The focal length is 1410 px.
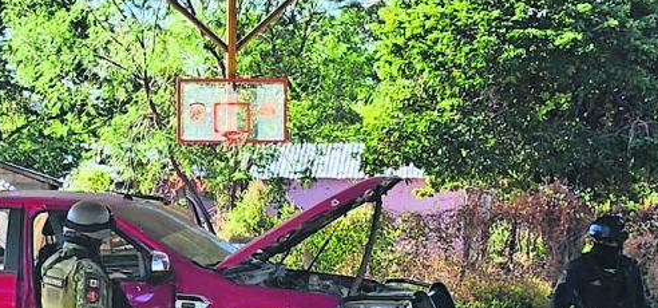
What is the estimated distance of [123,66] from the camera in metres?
38.6

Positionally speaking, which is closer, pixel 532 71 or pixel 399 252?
pixel 399 252

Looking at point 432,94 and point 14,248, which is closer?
point 14,248

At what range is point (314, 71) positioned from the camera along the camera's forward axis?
40.5 metres

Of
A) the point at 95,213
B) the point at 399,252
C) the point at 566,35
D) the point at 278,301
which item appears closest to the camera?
the point at 95,213

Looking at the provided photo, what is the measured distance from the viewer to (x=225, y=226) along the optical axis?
2768cm

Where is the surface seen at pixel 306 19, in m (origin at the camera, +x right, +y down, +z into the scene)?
(-0.64, -3.77, 40.07)

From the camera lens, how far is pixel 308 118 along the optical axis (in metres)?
40.6

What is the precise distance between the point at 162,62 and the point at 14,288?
2889 centimetres

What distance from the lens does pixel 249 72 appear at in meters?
38.2

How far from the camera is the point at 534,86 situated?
38.7m

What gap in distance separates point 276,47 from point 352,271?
47.5 feet

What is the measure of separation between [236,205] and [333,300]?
23805 millimetres

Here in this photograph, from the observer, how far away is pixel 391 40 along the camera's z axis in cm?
3951

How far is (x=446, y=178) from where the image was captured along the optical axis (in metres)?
38.7

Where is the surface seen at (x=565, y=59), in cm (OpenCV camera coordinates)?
(607, -242, 3775)

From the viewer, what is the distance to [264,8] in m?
38.9

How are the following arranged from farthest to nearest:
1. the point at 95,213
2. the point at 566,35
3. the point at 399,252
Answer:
1. the point at 566,35
2. the point at 399,252
3. the point at 95,213

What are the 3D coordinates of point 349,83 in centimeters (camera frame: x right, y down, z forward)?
(58, -203, 4149)

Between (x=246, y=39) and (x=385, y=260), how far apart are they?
628cm

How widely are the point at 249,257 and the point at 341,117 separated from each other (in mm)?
32168

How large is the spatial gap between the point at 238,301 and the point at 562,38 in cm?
2915

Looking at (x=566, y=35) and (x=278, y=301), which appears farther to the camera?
(x=566, y=35)
